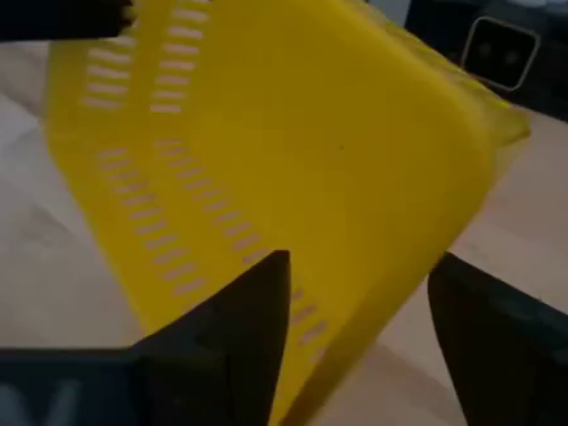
**whats the distance to the yellow basket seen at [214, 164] from the gripper fingers
I need it in metres.**
The yellow basket is 0.094m away.

